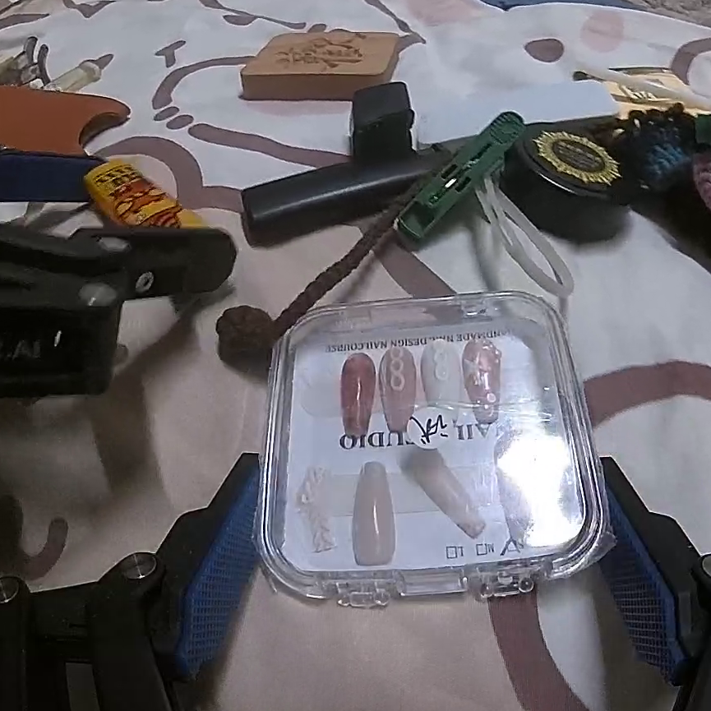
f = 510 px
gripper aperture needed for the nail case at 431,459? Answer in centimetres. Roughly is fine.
Something like 7 cm.
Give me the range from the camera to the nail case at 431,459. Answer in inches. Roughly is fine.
4 in from the camera.
